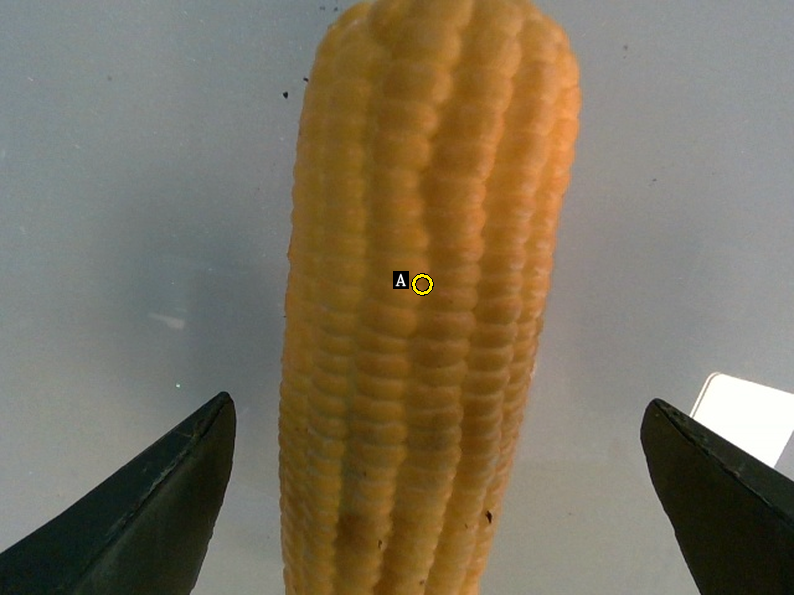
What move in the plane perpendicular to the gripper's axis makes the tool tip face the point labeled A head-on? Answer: The alignment correction needed for the point labeled A in the gripper frame is 4mm left and 35mm up.
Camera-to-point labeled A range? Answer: The point labeled A has a depth from the camera of 75mm.
